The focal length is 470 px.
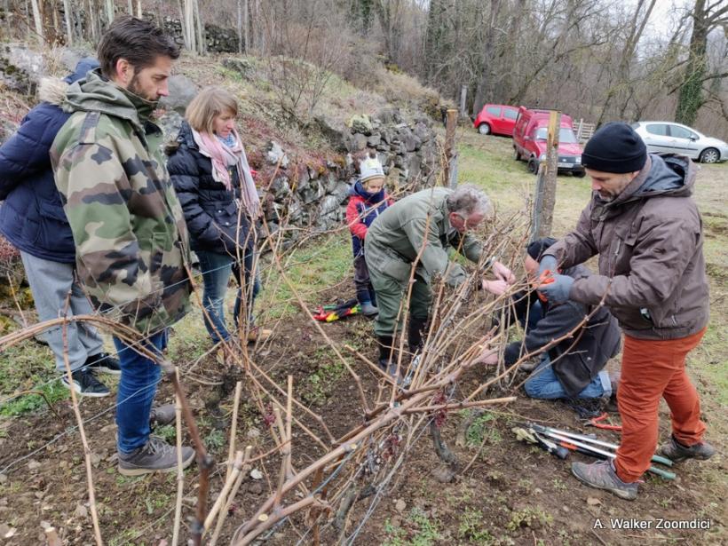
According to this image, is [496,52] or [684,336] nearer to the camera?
[684,336]

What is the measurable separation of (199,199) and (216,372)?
3.61 feet

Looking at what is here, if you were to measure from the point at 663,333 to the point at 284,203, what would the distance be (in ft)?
13.2

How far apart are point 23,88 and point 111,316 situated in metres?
4.62

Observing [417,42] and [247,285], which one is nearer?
[247,285]

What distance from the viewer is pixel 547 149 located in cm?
461

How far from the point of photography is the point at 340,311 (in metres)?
4.27

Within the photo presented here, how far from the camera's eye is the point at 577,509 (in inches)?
90.7

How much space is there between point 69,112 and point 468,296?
7.04 feet

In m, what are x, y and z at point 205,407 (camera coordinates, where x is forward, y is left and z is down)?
(2.72, 0.92, 0.79)

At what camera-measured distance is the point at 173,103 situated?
561cm

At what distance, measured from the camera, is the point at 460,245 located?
8.39 feet

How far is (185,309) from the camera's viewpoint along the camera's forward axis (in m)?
2.14

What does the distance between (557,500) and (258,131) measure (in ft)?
17.6

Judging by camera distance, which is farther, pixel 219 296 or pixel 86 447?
pixel 219 296

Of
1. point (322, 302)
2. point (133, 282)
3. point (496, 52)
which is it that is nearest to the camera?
point (133, 282)

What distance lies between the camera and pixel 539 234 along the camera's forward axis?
4961mm

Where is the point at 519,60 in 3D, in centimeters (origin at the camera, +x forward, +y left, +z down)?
(2108, -704, -959)

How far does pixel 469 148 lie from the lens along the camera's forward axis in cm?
1512

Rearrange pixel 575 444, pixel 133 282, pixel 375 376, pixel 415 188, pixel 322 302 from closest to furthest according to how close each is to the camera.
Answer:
pixel 133 282 < pixel 575 444 < pixel 375 376 < pixel 322 302 < pixel 415 188

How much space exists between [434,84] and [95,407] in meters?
20.6

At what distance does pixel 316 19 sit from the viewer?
10000mm

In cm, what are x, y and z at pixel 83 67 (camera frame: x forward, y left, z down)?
(190, 114, -84)
